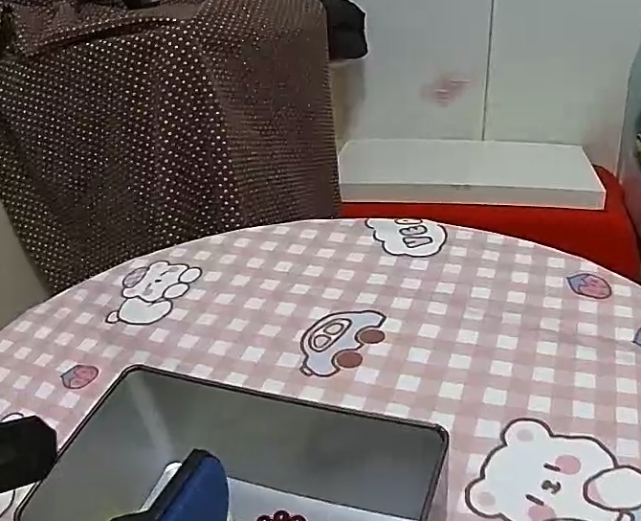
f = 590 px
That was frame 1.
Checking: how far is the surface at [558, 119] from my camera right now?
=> That's 142.9 cm.
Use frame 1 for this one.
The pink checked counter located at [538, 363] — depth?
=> 32.1 cm or so.
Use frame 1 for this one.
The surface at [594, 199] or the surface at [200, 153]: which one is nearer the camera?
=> The surface at [200, 153], I think.
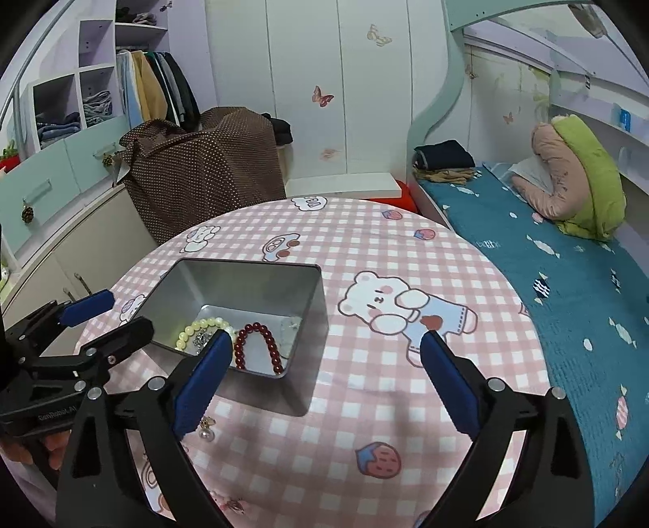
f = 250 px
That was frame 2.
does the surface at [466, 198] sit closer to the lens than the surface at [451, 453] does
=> No.
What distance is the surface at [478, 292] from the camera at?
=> 23.1 cm from the camera.
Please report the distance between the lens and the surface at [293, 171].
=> It's roughly 147.9 cm from the lens.
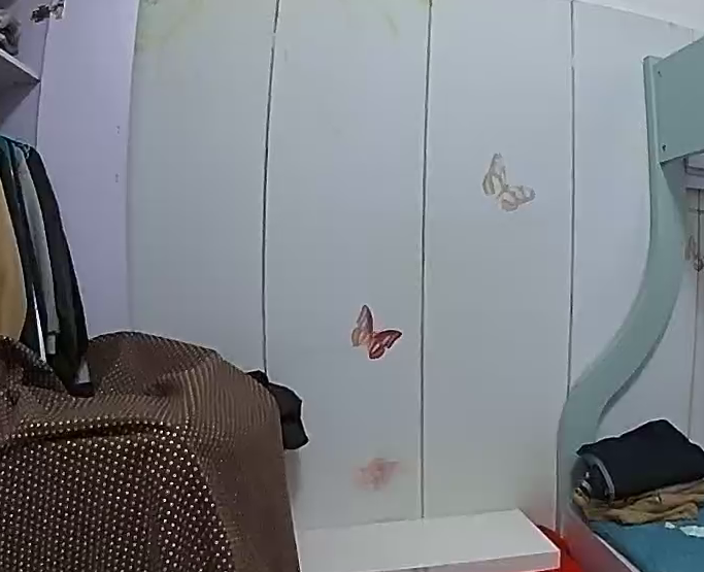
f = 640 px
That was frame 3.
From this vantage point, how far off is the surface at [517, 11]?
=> 161.0 cm, roughly.
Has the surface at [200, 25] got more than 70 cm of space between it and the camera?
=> Yes.
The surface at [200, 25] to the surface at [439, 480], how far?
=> Roughly 137.7 cm.
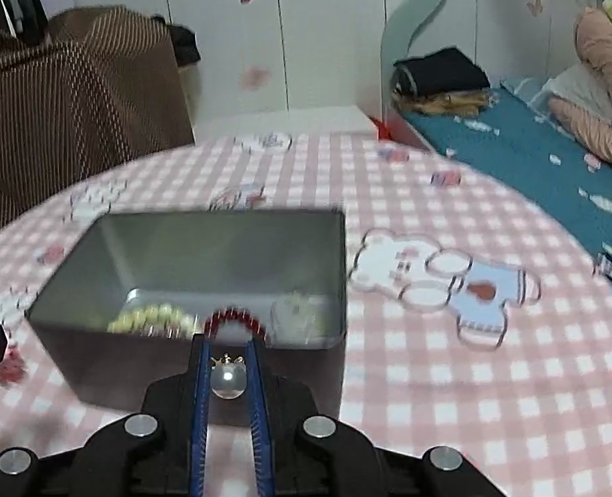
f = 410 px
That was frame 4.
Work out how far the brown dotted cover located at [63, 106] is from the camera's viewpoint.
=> That's 69.3 cm.
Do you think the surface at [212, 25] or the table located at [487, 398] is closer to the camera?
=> The table located at [487, 398] sits closer.
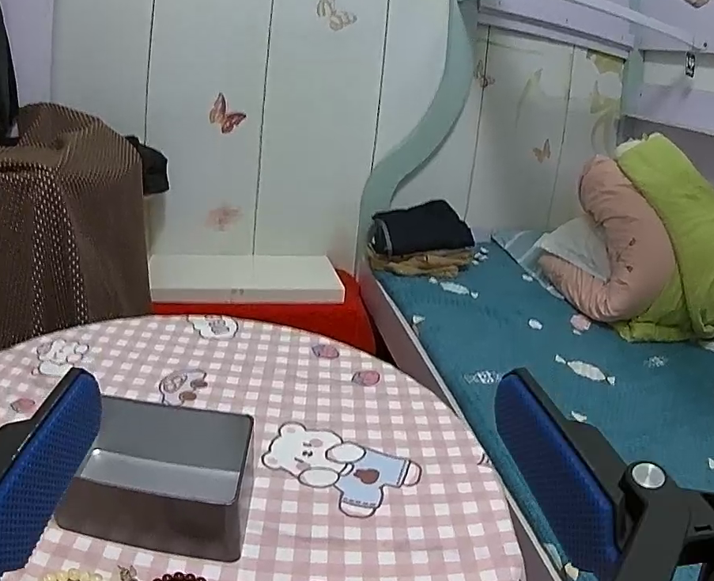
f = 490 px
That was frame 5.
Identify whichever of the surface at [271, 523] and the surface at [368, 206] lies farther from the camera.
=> It's the surface at [368, 206].
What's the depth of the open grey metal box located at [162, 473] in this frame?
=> Close to 36.4 cm.
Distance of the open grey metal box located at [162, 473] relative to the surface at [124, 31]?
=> It's about 148.5 cm.
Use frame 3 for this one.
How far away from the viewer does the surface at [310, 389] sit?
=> 157.8 cm, roughly.
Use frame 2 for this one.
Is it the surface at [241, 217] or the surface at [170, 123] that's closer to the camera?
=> The surface at [241, 217] sits closer.
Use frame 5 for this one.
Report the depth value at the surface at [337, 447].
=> It's 43.3 cm away.
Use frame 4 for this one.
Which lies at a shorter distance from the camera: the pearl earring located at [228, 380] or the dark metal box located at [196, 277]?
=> The closer one is the pearl earring.
